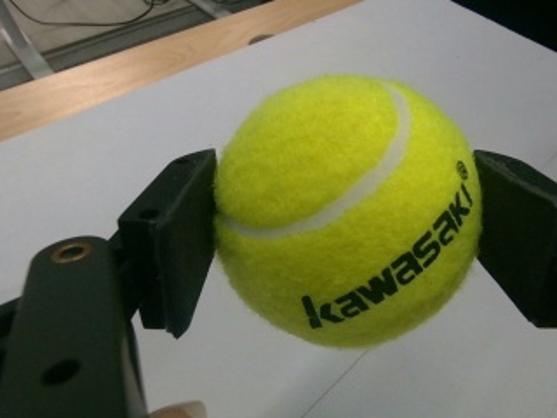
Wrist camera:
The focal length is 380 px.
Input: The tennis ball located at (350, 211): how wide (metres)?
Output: 0.065
